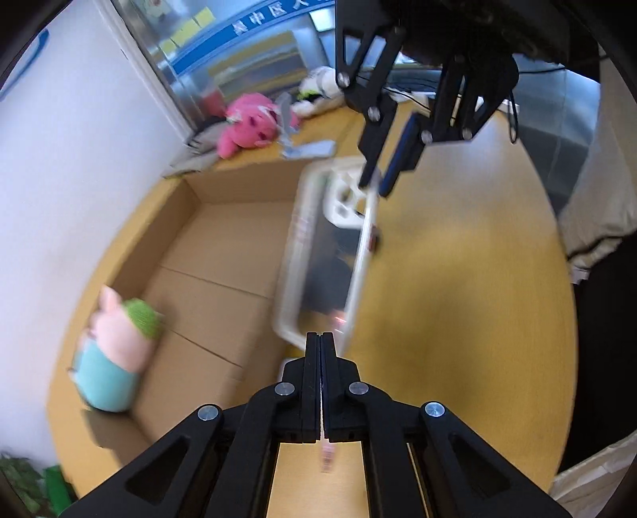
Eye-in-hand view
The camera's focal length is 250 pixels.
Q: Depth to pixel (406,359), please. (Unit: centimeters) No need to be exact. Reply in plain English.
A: From the viewpoint of this photo, pixel (406,359) is 21 centimeters away.
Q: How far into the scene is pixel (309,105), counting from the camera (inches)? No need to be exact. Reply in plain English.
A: In camera coordinates, pixel (309,105) has a depth of 22 inches.
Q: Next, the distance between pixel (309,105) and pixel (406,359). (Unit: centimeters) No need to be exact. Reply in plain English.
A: The distance separating pixel (309,105) and pixel (406,359) is roughly 65 centimeters.
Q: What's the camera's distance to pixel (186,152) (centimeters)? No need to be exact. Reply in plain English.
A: The distance from the camera to pixel (186,152) is 74 centimeters.
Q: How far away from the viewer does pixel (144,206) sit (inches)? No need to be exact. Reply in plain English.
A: From the viewpoint of this photo, pixel (144,206) is 28 inches away.
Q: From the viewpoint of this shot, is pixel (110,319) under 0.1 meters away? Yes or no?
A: No
